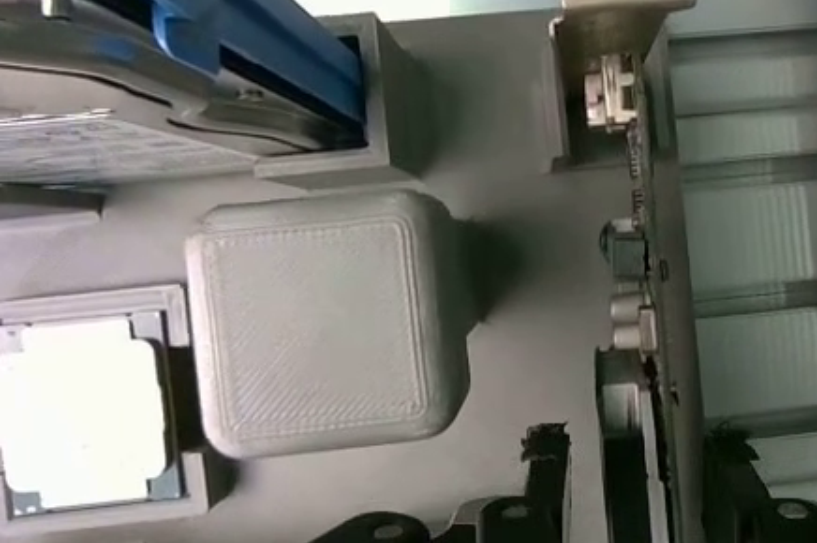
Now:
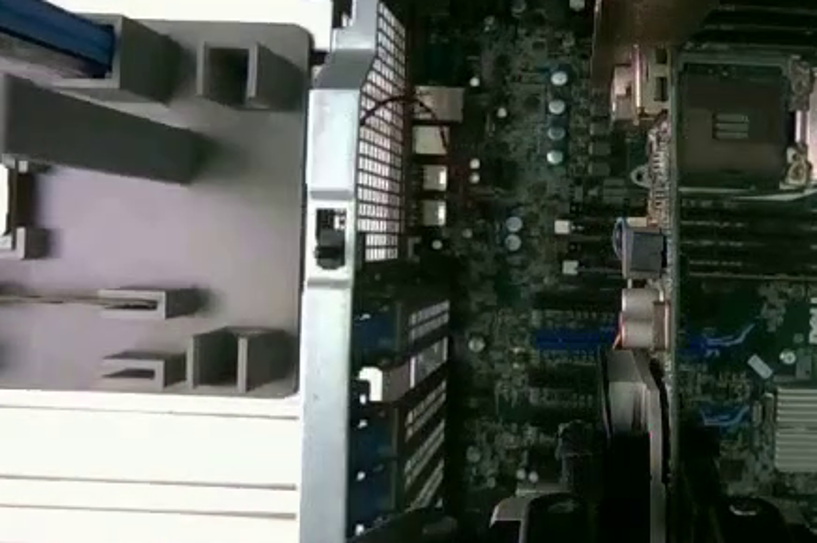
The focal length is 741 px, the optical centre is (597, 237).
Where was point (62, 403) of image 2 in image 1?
out of view
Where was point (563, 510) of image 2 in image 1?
on the gripper
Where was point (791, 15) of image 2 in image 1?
out of view
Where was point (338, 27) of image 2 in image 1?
out of view
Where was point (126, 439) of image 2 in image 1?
out of view
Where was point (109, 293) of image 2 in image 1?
out of view
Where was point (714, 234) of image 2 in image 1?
out of view
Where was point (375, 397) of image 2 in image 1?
out of view
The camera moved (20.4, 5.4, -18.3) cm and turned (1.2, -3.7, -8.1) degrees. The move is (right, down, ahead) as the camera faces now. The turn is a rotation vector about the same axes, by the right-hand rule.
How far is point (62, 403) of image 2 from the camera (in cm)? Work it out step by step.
Match in image 1: out of view, so can't triangulate
Depth ~ 41.1 cm
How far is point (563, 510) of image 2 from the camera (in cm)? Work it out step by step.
Match in image 1: it moves with the camera, so can't triangulate
Depth ~ 11.0 cm
